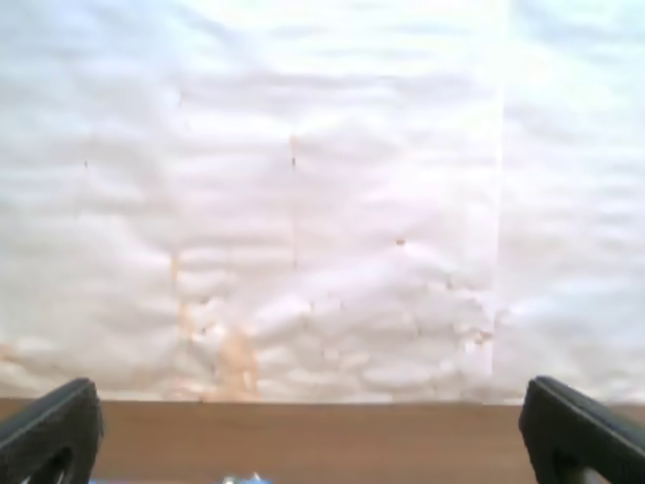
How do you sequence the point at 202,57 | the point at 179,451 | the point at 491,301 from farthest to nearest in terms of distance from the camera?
the point at 491,301, the point at 202,57, the point at 179,451

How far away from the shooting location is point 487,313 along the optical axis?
26.03 inches

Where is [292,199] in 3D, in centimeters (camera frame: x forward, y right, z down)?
(63.0, -4.4, -6.1)

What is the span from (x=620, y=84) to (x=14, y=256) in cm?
91.0

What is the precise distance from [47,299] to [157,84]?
0.360 m

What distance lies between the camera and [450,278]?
0.653 metres

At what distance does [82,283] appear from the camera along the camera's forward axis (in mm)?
632

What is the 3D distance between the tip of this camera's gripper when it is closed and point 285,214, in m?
0.543

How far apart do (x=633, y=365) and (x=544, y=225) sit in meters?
0.261

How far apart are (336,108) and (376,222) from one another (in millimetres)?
172

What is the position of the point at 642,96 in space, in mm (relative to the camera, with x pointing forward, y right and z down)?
(631, 450, -205)

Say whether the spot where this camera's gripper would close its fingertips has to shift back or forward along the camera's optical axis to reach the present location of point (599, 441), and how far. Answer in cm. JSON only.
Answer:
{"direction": "back", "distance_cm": 2.5}

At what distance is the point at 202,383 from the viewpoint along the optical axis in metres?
0.659

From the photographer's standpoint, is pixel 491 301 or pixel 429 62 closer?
pixel 429 62

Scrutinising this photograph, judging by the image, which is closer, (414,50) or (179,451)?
(179,451)

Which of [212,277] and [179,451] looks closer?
[179,451]

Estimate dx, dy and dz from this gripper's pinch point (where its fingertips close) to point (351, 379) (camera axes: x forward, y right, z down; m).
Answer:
(0.570, 0.048, 0.174)

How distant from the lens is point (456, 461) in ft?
1.774

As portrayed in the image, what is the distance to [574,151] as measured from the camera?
63.7 centimetres

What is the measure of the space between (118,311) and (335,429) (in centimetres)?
36.1

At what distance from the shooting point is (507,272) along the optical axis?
65.5 cm

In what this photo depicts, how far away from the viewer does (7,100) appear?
59.7 cm

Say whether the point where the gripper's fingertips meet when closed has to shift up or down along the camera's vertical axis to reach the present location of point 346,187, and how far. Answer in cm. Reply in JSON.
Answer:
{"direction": "up", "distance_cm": 11.4}

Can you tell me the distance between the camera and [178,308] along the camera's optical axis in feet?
2.107

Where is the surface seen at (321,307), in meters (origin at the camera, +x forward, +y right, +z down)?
(0.651, -0.002, 0.097)

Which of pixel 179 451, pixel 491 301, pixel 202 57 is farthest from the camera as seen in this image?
pixel 491 301

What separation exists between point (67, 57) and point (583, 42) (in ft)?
2.364
